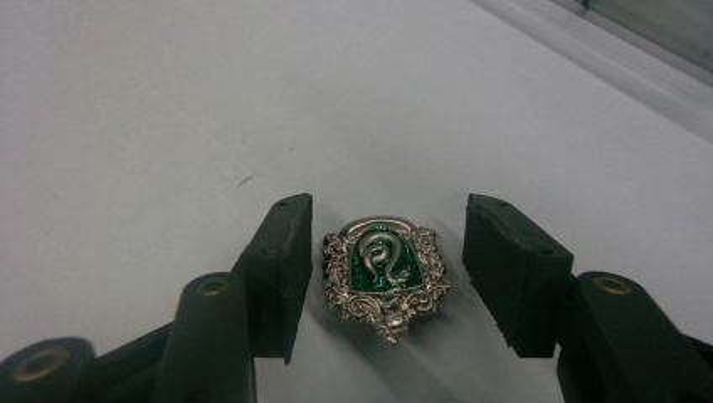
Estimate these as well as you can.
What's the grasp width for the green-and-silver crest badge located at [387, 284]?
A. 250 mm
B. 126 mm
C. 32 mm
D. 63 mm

C.

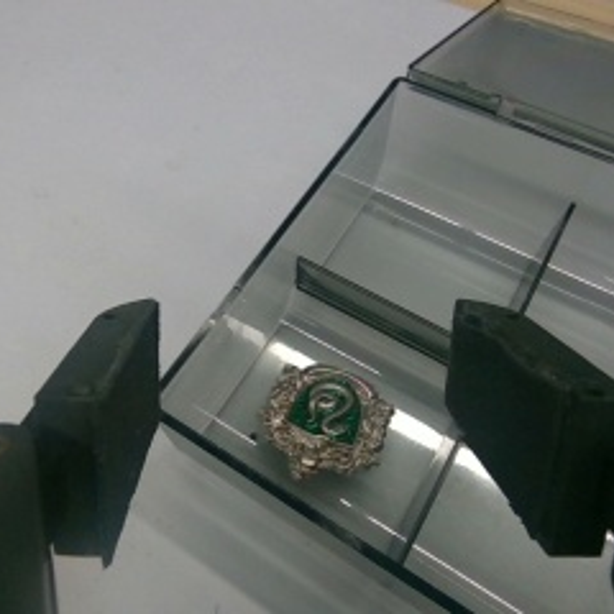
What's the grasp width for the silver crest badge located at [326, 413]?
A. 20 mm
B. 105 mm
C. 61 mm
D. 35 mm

D.

